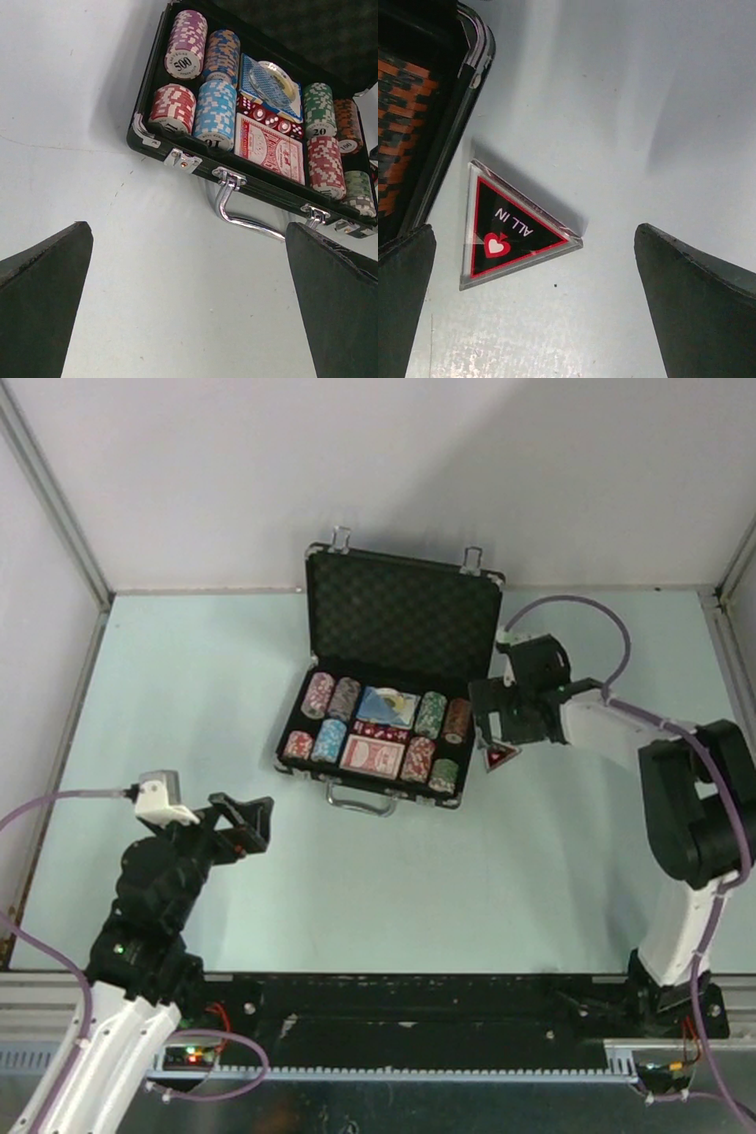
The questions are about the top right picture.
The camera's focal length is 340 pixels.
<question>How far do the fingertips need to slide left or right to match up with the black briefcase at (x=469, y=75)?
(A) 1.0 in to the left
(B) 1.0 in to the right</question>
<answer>(A) 1.0 in to the left</answer>
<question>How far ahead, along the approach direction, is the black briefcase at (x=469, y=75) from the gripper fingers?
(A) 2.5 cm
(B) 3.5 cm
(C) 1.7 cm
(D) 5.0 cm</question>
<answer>(B) 3.5 cm</answer>
